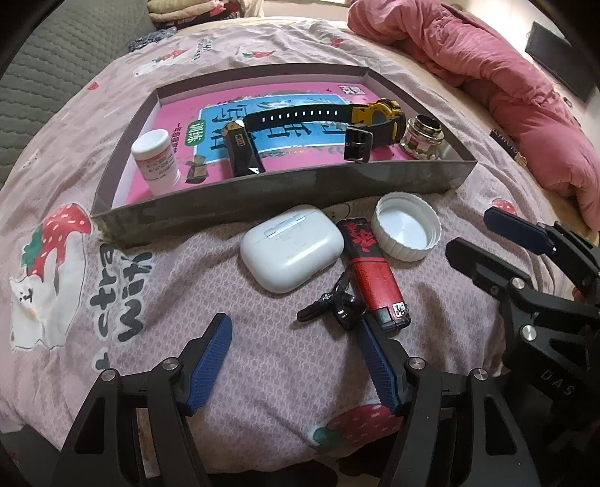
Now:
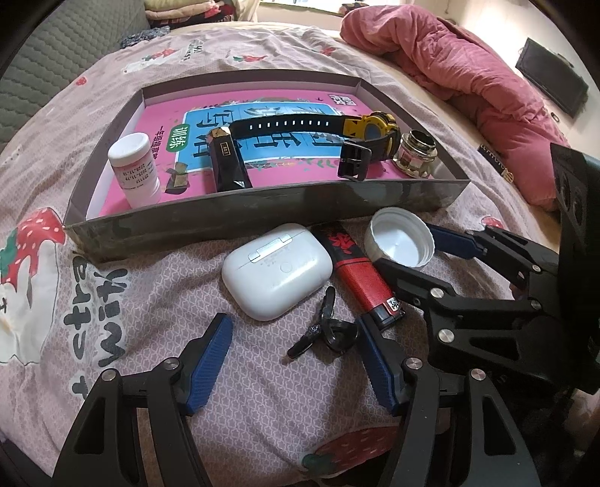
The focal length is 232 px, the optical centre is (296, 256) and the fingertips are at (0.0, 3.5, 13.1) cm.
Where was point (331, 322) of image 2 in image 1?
[343, 295]
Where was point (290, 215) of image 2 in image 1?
[302, 197]
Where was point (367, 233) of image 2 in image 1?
[373, 217]
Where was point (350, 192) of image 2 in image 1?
[357, 173]
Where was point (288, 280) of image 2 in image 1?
[302, 255]
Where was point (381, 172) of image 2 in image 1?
[389, 156]
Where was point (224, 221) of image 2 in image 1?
[241, 205]
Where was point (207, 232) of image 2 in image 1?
[226, 215]
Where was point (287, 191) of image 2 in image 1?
[298, 174]
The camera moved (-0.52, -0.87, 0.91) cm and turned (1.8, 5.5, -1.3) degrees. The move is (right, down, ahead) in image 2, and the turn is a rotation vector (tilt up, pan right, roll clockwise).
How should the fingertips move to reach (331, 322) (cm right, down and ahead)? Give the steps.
Match in image 1: (343, 295)
Lens distortion: too large to triangulate
Depth ≈ 11.0 cm
Right of the camera = (x - centre x) * depth / focal length = (331 - 296) * 11.0 / 232 = 1.7 cm
Down from the camera = (y - centre y) * depth / focal length = (322 - 256) * 11.0 / 232 = 3.1 cm
From the fingertips = (right, down, depth) - fingertips = (1.7, 3.1, 11.0) - (0.0, 3.5, 13.1) = (1.7, -0.4, -2.1) cm
Would the fingertips close on that exact spot? yes
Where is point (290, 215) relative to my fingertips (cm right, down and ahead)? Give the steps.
Match in image 1: (302, 197)
Lens distortion: too large to triangulate
Depth ≈ 13.4 cm
Right of the camera = (x - centre x) * depth / focal length = (290 - 296) * 13.4 / 232 = -0.3 cm
Down from the camera = (y - centre y) * depth / focal length = (215 - 256) * 13.4 / 232 = -2.4 cm
From the fingertips = (right, down, depth) - fingertips = (-0.3, -2.4, 13.4) - (0.0, 3.5, 13.1) = (-0.3, -5.9, 0.3) cm
Would the fingertips close on that exact spot? no
